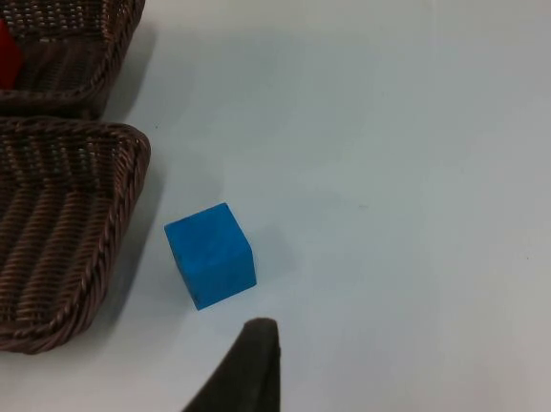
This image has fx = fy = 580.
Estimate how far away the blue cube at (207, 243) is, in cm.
43.8
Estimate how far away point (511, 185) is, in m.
0.509
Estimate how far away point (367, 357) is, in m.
0.410
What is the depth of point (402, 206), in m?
0.496
